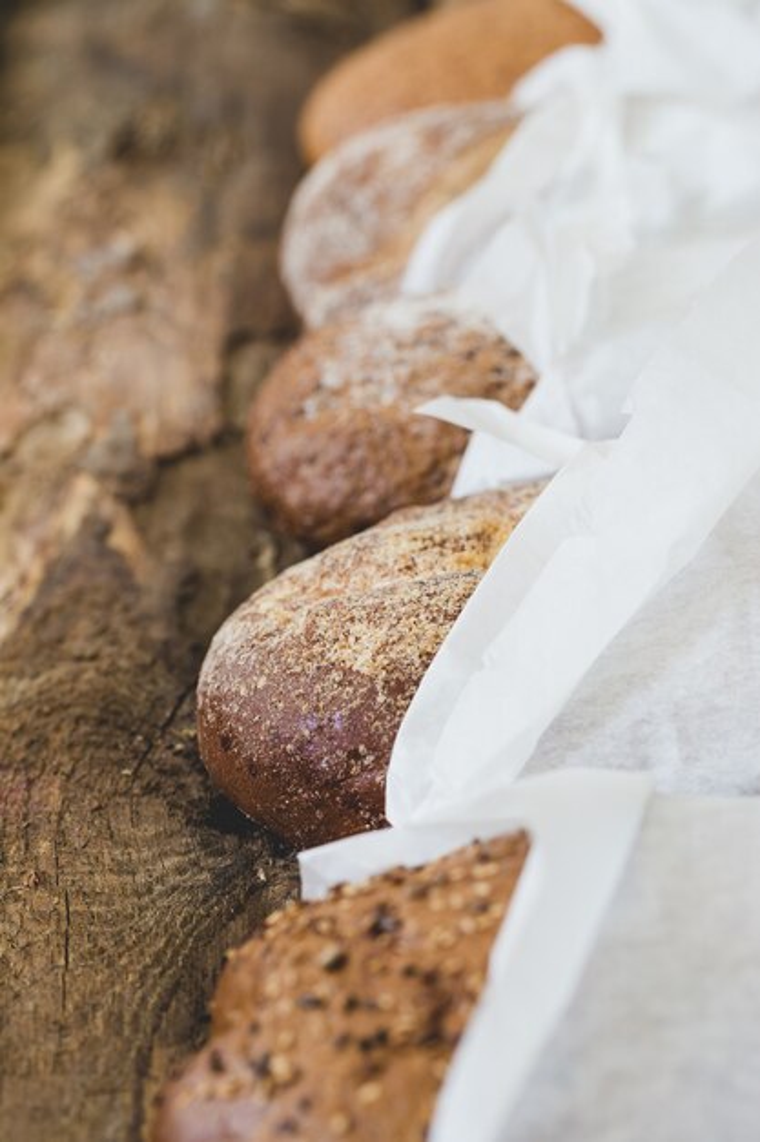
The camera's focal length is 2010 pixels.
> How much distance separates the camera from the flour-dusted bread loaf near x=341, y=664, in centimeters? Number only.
55.2
